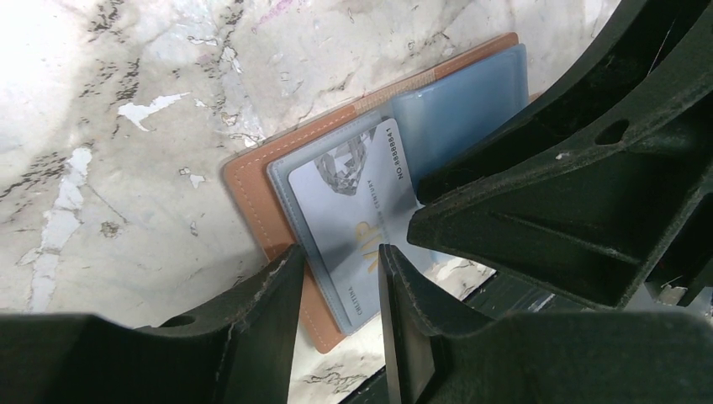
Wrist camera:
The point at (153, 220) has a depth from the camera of 12 centimetres.
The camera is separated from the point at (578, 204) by 12 centimetres.
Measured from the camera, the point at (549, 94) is 15 centimetres away.
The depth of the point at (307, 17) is 13 centimetres.
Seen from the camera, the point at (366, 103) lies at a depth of 15 centimetres.
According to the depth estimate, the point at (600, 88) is 13 centimetres from the camera.
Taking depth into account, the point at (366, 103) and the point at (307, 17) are 4 centimetres apart.
